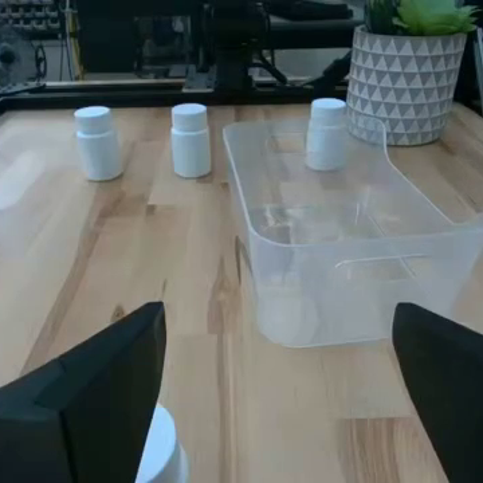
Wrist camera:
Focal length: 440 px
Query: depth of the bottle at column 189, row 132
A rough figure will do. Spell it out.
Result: forty-seven centimetres
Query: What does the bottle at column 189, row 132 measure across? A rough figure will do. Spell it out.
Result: four centimetres
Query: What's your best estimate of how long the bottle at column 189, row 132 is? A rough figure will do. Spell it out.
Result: eight centimetres
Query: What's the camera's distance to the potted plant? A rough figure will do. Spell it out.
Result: fifty-seven centimetres
